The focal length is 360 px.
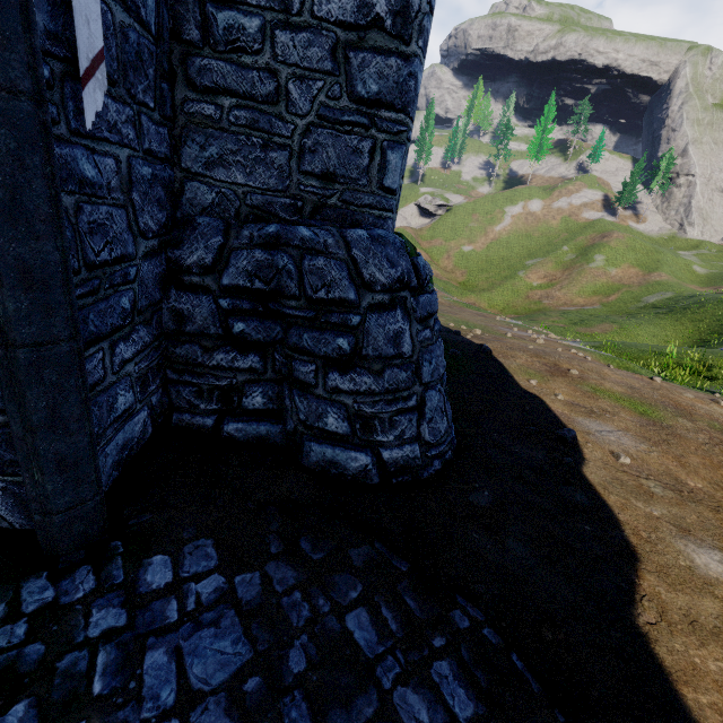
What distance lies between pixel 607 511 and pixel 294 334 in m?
4.39

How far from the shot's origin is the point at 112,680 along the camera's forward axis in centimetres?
228

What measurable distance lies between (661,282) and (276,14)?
60304 millimetres

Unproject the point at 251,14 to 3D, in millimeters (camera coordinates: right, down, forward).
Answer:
(-1122, -3538, 3682)

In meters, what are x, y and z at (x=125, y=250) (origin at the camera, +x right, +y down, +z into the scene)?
(-2.19, -1.04, 3.37)

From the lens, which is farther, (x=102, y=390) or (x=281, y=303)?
(x=281, y=303)

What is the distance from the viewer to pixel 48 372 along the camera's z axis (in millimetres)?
2348

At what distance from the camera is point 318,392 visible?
417 centimetres

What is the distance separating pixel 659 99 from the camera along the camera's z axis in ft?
244

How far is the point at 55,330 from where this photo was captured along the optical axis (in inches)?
90.5

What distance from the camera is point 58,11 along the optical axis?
228 centimetres

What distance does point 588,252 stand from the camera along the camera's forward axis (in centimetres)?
5659

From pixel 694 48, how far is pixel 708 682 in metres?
115

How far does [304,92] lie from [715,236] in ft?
287

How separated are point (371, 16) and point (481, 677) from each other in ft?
19.8

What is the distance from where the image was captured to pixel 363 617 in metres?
2.88

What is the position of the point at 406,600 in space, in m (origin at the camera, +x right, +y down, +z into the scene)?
(0.38, 2.03, 3.07)

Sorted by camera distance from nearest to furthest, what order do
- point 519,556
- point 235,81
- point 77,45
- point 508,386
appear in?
point 77,45
point 519,556
point 235,81
point 508,386

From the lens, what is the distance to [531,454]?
537 cm

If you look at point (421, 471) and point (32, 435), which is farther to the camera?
point (421, 471)

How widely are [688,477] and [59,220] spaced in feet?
26.8

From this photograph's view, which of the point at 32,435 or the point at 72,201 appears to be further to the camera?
the point at 72,201

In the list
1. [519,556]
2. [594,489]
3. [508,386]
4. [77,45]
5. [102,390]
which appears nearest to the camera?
[77,45]
